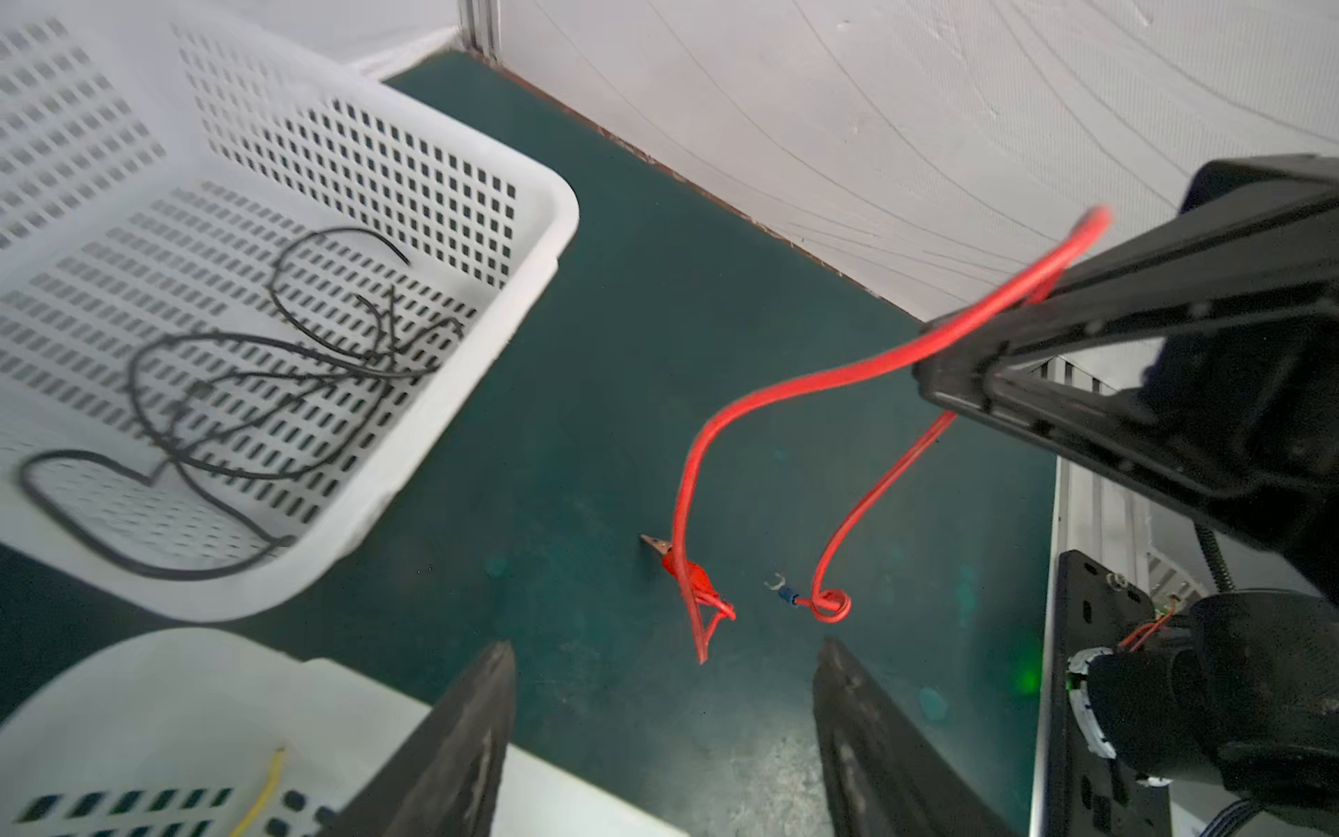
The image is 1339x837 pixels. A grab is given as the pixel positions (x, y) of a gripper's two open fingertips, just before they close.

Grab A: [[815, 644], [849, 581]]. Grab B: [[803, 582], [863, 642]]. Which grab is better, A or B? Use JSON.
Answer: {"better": "A", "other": "off_balance"}

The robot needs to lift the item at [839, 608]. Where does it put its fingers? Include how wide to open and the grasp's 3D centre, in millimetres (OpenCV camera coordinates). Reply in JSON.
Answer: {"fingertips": [[821, 518], [853, 548]], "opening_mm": 27, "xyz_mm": [122, 85, 324]}

